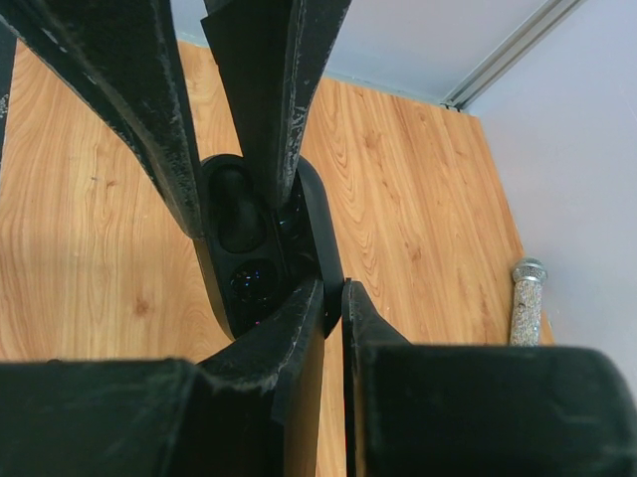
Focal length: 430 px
Operator: is point column 363, row 321 behind point column 249, row 218 depth-wise
Reply YES or NO.
Robot: NO
Operator: Seen from the camera, which is farther off, point column 36, row 180 or point column 509, row 277?
Robot: point column 509, row 277
Operator: From the camera's point of view, is point column 570, row 88 more than 1000 millimeters away? Reply YES or NO.
Robot: NO
Operator: How far does the camera sit from point column 385, row 285?
Robot: 542 millimeters
Operator: What's the range from the camera to point column 334, row 390?
Robot: 456 millimeters
Operator: How far apart, point to point, are point column 570, row 88 and point column 509, row 277?
Robot: 312 millimeters
